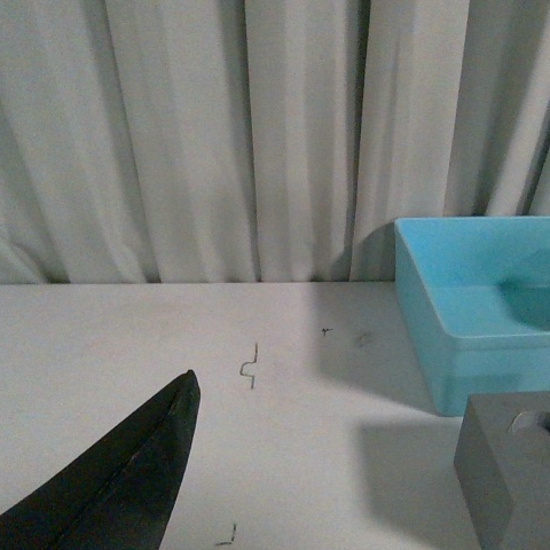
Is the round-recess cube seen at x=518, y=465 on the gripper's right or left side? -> Right
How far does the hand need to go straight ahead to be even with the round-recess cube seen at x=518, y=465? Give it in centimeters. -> 11.3 centimeters
